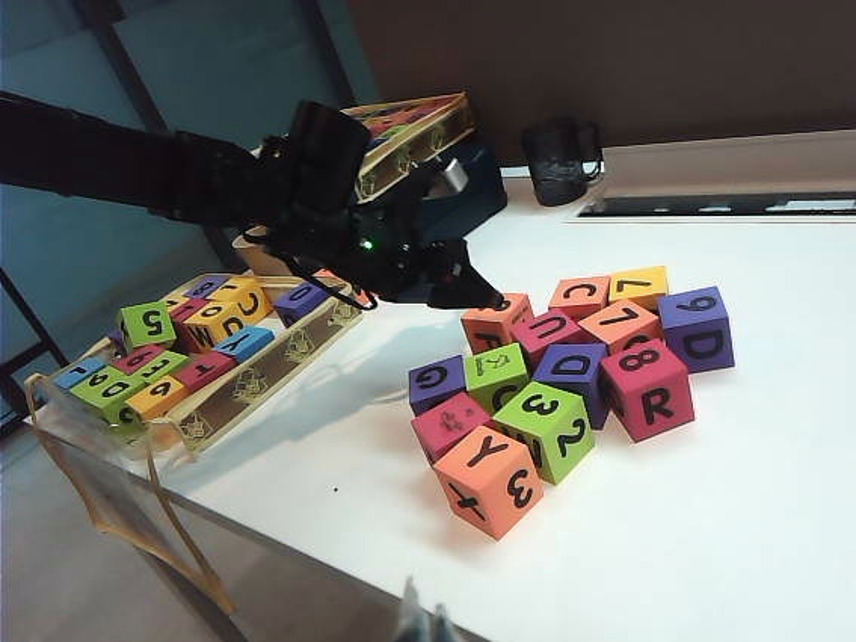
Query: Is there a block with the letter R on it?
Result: Yes, one of the blocks shows the letter R.
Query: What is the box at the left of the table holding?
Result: The box at the left is holding colourful blocks marked with letters and numbers.
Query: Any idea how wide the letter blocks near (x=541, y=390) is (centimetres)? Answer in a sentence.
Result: It's about 7.0 cm across.
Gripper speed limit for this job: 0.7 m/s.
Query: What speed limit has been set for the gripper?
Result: The gripper speed limit is 0.7 m/s.
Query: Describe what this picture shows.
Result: A black robot arm reaches over a white table with a cluster of colourful letter and number blocks, with more blocks in an open box on the left and a dark mug at the back.
